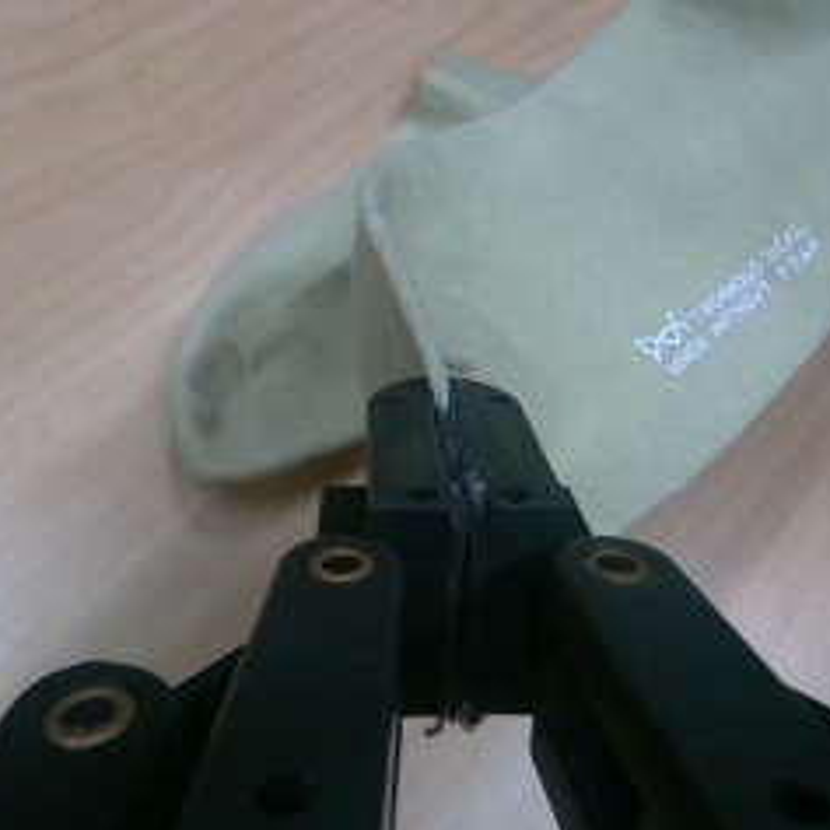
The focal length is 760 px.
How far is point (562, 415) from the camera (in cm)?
11.8
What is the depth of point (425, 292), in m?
0.122
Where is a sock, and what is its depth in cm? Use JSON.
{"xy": [618, 236], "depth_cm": 13.6}
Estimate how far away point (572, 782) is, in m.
0.070
